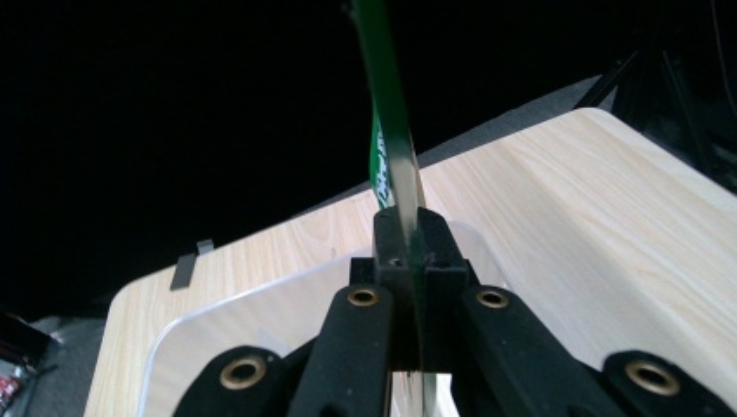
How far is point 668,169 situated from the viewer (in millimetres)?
364

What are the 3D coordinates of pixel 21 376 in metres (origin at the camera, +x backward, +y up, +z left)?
(-1.167, -0.520, 1.072)

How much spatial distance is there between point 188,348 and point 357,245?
0.179 m

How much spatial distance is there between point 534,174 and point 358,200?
0.629ft

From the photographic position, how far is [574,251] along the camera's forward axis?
0.330m

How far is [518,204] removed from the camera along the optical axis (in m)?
0.378

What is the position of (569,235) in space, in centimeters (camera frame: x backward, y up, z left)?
(-34.1, -2.5, -18.2)

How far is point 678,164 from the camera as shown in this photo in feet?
1.199

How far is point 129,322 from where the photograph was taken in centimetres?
39.4

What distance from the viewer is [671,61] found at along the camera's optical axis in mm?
1067

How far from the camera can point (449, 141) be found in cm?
113.7

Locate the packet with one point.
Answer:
(393, 148)

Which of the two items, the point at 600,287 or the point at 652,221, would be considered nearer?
the point at 600,287

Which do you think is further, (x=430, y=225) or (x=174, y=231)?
(x=174, y=231)

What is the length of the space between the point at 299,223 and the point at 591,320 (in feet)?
0.971

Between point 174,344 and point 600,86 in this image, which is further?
point 600,86

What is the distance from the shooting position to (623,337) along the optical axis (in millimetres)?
274

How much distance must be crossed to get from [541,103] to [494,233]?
1.005 meters
